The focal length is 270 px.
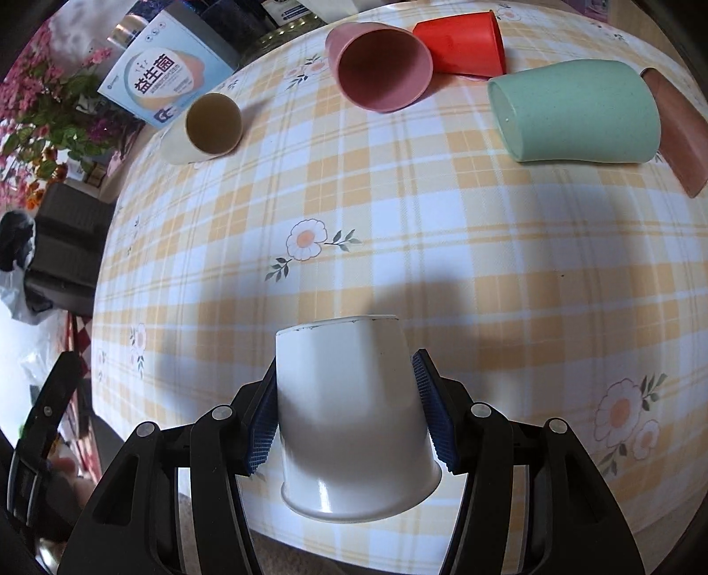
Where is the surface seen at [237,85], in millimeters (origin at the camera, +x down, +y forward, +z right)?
(-315, 298, -169)

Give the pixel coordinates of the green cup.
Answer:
[575,117]

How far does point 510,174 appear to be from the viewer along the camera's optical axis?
0.439 ft

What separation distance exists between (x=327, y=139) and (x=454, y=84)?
4.61 inches

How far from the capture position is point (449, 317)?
0.135m

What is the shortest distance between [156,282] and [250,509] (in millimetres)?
248

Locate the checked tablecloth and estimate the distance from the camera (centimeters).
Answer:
(398, 248), 15.3 centimeters

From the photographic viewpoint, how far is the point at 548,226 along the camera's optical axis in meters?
0.120

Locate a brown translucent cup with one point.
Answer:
(679, 128)

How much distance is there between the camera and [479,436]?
64mm

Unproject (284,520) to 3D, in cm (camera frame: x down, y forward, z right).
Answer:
(16.4, 14.3, -4.7)

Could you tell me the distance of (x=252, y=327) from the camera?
0.596 ft

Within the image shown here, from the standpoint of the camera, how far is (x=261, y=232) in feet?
0.645

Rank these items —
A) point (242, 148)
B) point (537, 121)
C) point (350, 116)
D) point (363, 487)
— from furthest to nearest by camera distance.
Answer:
point (242, 148) → point (350, 116) → point (537, 121) → point (363, 487)

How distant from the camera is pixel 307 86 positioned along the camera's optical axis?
22.4 cm

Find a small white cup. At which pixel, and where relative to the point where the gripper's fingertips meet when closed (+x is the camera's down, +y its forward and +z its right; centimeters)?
(354,416), offset (0.0, -5.3, 0.1)

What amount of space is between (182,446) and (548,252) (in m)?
0.182

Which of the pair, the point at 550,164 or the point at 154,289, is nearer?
the point at 550,164

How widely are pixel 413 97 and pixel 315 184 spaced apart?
10.4 cm

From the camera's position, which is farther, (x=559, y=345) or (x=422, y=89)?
(x=422, y=89)

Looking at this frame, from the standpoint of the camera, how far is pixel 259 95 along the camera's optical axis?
0.258 meters
